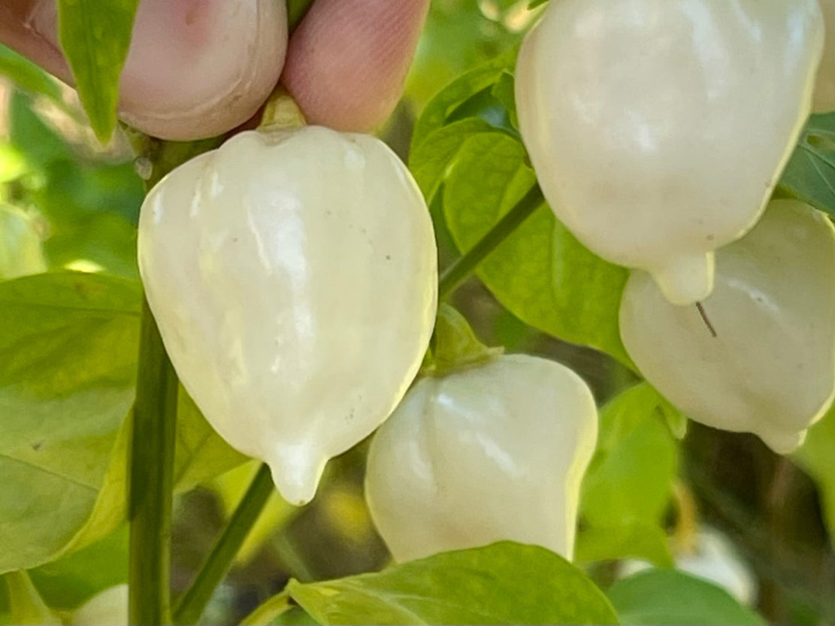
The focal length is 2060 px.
**Question:** What's the camera depth reading for the ripening pale pepper seen at (291, 291), in mm? Roughly is fine. Number only.
**Answer:** 163

**Question:** What's the camera depth reading for the surface at (394, 182), in mm? Roughly is fine. Number only.
**Answer:** 170

**Question:** What's the camera depth reading for the surface at (538, 434), in mm? Roughly is fine. Number only.
**Answer:** 211

**Question:** What's the camera depth reading for the surface at (152, 425), in mm? Roughly is fine. Number only.
**Answer:** 197

**Question:** What's the camera depth reading for the surface at (605, 184), in mm? Roughly is fine. Number only.
**Answer:** 158

